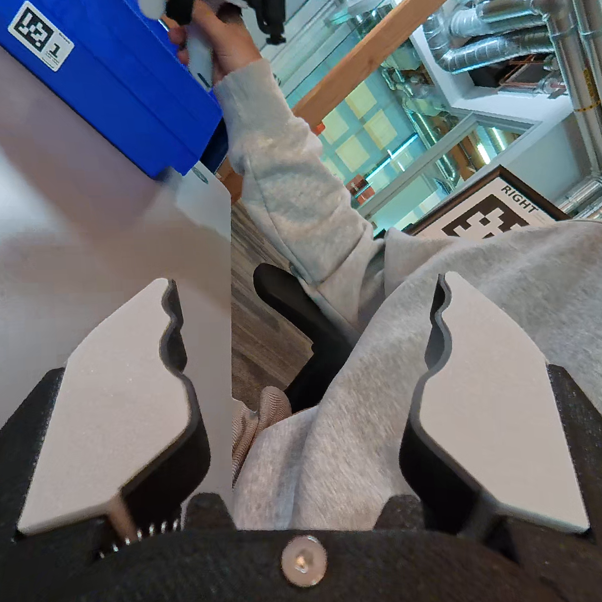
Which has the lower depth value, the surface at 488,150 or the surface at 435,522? In this photo, of the surface at 488,150 and the surface at 435,522, the one closer to the camera is the surface at 435,522.
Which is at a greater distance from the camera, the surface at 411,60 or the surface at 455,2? Measured from the camera, the farther of the surface at 411,60 and the surface at 455,2 is the surface at 411,60.
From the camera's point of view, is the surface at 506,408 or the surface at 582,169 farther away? Of the surface at 582,169 and the surface at 506,408, the one farther from the camera is the surface at 582,169.
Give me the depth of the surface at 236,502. The range from the camera to the surface at 236,502 is 0.8 ft.
